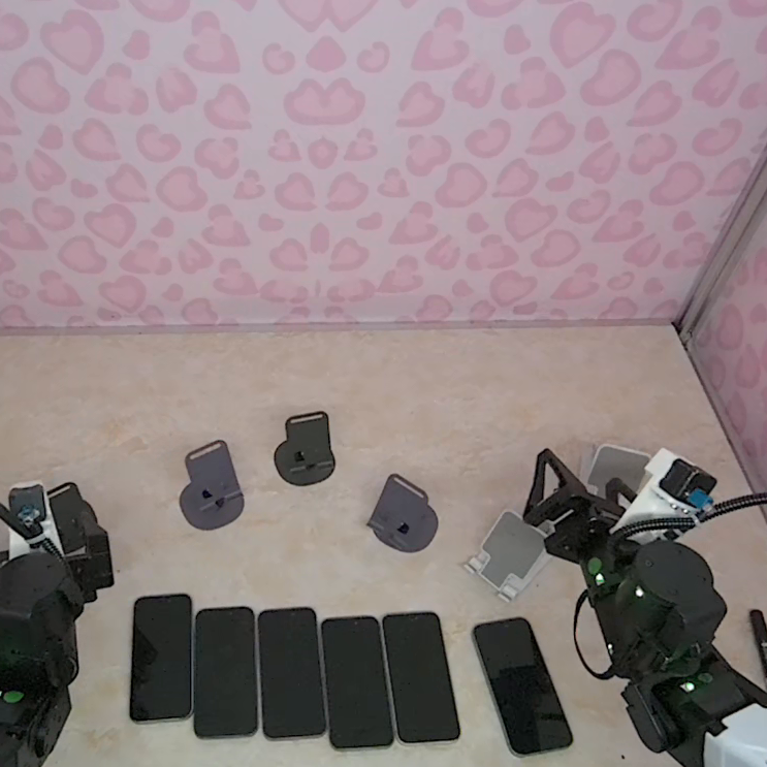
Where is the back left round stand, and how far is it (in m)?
(213, 498), 0.976 m
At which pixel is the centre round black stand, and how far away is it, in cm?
(305, 456), 102.3 cm
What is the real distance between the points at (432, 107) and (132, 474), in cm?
62.7
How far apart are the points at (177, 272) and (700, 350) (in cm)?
85.8
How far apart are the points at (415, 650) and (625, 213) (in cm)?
69.2
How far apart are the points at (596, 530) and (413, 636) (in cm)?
28.5
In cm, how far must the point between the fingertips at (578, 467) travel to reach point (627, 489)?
5.4
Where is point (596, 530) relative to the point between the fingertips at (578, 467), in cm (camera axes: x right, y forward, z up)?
-1.9, -9.1, -4.9
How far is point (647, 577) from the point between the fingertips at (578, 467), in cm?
21.1
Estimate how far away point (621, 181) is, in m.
1.07
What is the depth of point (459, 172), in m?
1.06
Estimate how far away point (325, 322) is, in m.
1.26
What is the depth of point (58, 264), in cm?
116.2
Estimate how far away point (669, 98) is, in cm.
98.4
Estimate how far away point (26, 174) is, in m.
1.04
